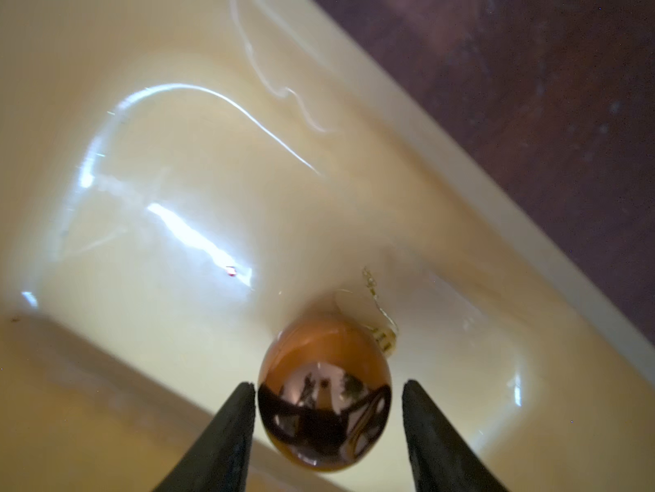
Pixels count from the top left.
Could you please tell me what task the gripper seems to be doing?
Picking up a shiny ornament
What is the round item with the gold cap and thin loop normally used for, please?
Hanging as a decoration, such as on a Christmas tree
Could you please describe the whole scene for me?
A shiny, copper-gold ball ornament with a gold cap and a thin loop rests inside a glossy, cream-yellow container. Two dark gripper fingers reach in from the bottom edge, one on either side of the ball. A dark reddish-brown surface is visible beyond the container at the upper right.
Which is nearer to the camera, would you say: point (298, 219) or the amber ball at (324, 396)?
The amber ball at (324, 396)
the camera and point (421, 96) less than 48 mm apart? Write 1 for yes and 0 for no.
0
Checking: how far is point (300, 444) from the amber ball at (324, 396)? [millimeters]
About 15 mm
